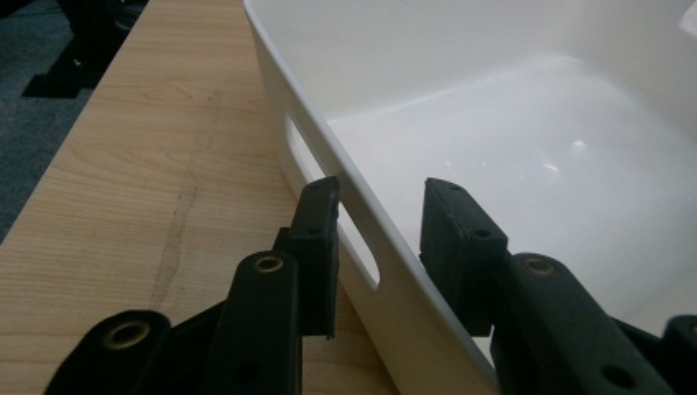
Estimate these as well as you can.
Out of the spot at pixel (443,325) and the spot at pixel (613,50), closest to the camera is the spot at pixel (443,325).
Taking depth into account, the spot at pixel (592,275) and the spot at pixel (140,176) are 248 mm apart.
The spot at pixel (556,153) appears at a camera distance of 229 mm.
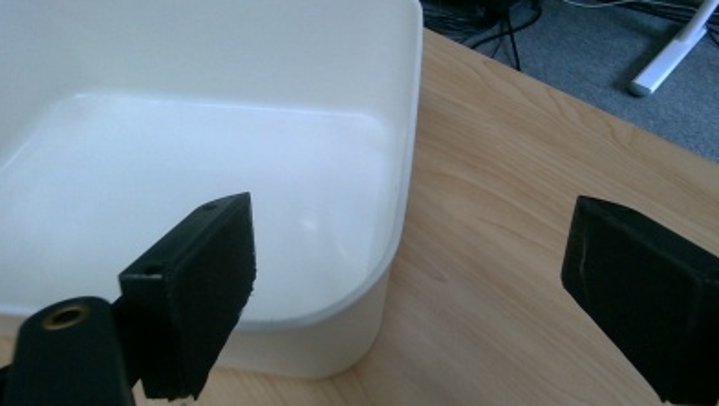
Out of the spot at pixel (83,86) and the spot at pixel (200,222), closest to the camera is the spot at pixel (200,222).
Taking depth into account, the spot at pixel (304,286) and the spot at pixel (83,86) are 242 mm apart.
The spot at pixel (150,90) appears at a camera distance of 302 mm.
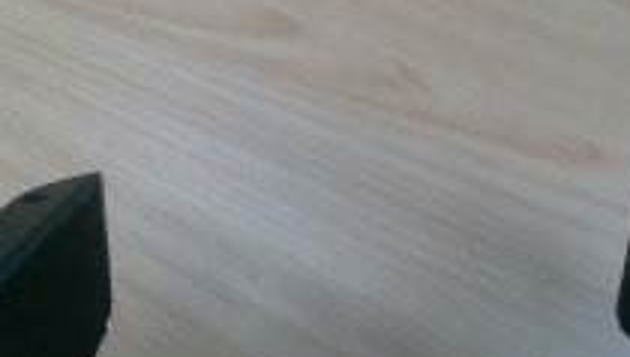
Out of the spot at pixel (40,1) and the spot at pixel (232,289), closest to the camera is the spot at pixel (232,289).
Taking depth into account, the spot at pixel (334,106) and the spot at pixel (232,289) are 54 mm apart.
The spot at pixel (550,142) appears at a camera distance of 161 mm.
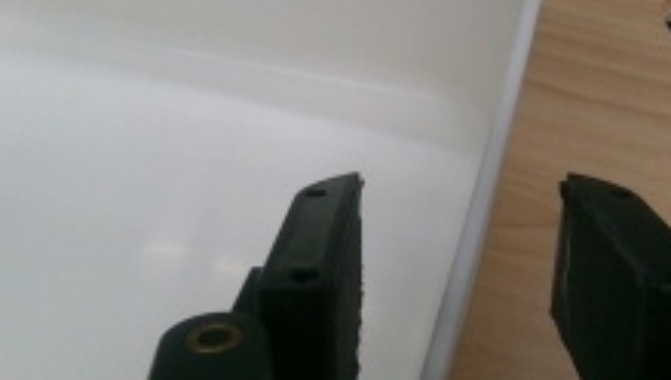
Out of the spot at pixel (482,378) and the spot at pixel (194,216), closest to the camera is the spot at pixel (482,378).
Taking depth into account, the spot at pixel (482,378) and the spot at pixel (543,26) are 135 mm apart.
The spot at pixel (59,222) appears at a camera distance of 224 mm.
